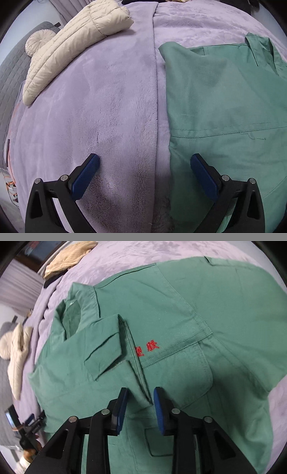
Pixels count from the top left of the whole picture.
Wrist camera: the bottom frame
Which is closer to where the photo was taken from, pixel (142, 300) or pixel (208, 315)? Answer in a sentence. Pixel (208, 315) is nearer the lens.
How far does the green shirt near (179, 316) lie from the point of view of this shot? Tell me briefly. Depth: 11.6 centimeters.
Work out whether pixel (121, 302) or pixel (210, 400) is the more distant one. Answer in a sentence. I think pixel (121, 302).
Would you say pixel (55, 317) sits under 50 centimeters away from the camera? Yes
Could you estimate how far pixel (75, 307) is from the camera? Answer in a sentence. It's 19.4 centimeters away.
